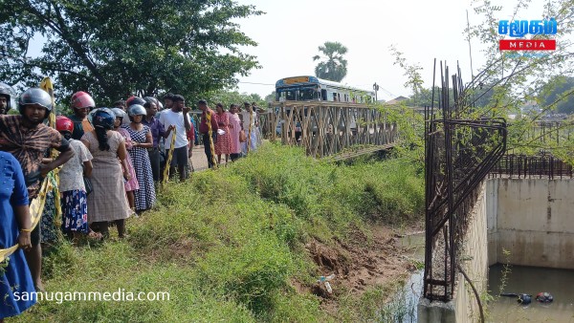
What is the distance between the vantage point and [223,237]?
19.6ft

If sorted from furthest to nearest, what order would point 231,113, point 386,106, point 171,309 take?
point 231,113 > point 386,106 > point 171,309

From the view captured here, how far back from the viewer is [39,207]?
12.1 ft

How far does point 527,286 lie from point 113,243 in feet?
34.1

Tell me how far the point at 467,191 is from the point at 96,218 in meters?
3.88

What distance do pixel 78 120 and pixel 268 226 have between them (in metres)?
3.29

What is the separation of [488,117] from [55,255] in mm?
5952

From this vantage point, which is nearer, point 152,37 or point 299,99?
point 152,37

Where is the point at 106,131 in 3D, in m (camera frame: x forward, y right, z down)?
(4.84, -1.99, -0.33)

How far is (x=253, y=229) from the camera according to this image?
21.0 feet

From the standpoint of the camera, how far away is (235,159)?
984cm

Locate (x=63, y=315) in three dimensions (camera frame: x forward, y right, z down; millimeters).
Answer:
(3566, -1814, 1254)

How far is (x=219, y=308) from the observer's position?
14.1 feet

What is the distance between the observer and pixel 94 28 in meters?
12.2

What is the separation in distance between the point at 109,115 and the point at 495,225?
37.0 feet

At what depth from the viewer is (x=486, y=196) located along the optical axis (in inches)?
471

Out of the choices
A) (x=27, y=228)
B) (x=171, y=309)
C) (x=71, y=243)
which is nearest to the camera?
(x=27, y=228)

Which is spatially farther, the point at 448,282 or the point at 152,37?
the point at 152,37

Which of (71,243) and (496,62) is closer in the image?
(71,243)

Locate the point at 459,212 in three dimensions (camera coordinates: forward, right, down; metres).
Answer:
(5.33, 2.10, 0.62)

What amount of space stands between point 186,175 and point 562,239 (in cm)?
1055

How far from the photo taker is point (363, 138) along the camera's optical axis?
55.6 feet

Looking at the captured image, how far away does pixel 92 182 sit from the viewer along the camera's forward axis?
191 inches
